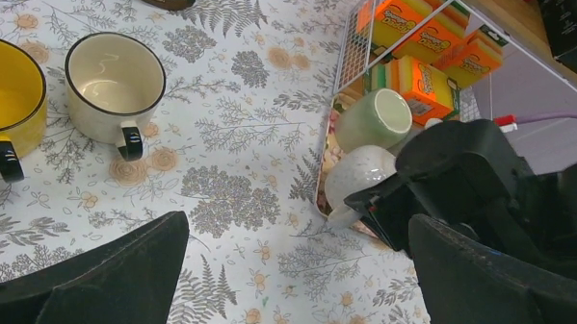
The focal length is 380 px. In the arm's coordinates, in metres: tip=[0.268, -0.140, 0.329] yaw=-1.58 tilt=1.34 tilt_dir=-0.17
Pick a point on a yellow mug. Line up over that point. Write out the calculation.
Yellow mug: at (22, 80)
Spot straight below the gripper: (141, 293)
Gap right in the picture ≈ -0.145 m
Gap up in the picture ≈ 0.177 m
Picture right, in the arm's axes = (cos(yaw), sin(yaw)) = (cos(-1.58), sin(-1.58)) = (-0.009, -1.000)
Picture up, in the arm's axes = (-sin(yaw), cos(yaw)) = (1.000, -0.009)
Move = gap right · picture right + gap up · picture up = -0.145 · (-0.009, -1.000) + 0.177 · (1.000, -0.009) = (0.178, 0.143) m
Goal = tip + move = (0.268, -0.140) + (0.178, 0.143) = (0.446, 0.003) m
Length of the move = √(0.178² + 0.143²) = 0.228 m
Already lined up (within 0.02 m)? 0.228 ≥ 0.02, so no
